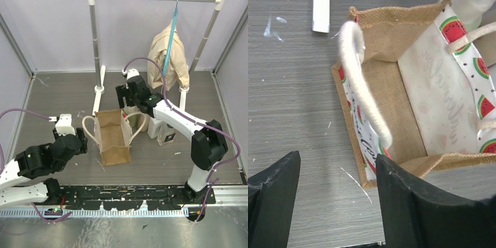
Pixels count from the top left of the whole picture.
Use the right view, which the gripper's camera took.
(1) What's the approach-axis offset to the canvas bag near (412, 110) from the fingertips?
Solution: approximately 20.5 cm
(2) How far left or right of the fingertips is the canvas bag near (412, 110)?
Solution: right 13.4 cm
